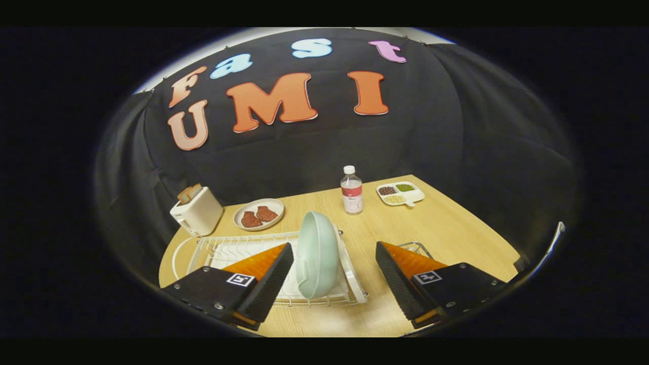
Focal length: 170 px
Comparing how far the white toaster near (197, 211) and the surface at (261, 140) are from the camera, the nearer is the white toaster near (197, 211).
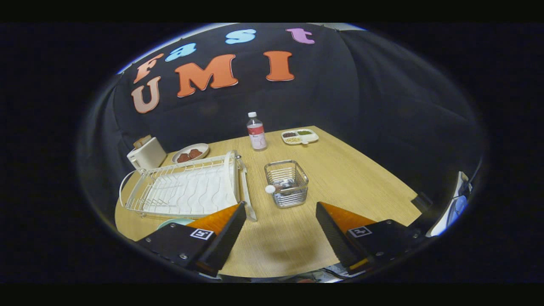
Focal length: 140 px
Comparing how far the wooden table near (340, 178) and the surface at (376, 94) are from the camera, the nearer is the wooden table near (340, 178).
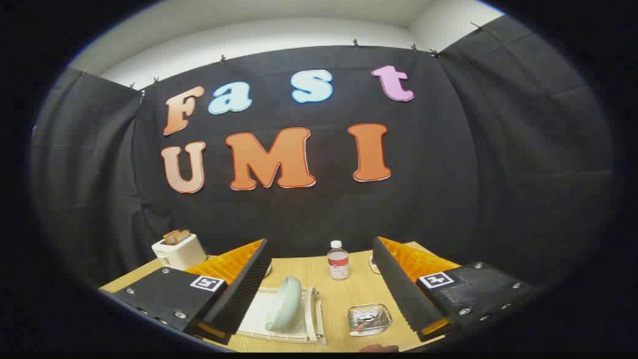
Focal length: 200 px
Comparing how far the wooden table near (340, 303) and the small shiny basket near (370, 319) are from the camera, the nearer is the small shiny basket.
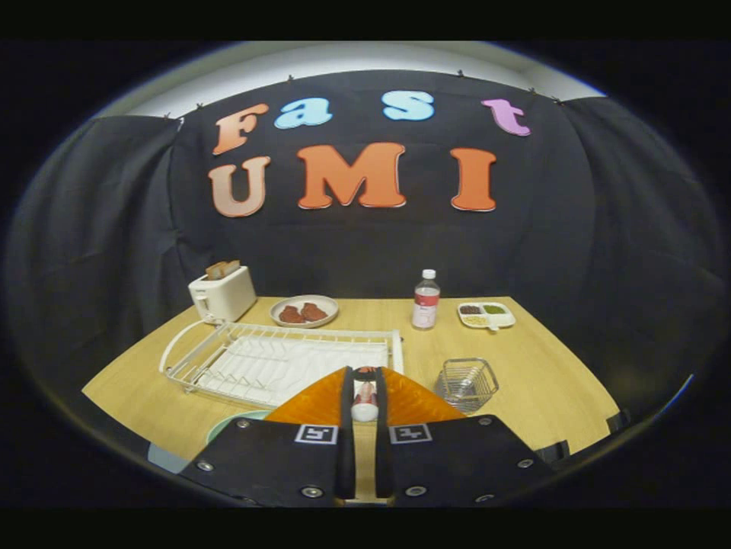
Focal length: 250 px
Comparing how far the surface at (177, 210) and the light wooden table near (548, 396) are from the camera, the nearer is the light wooden table near (548, 396).
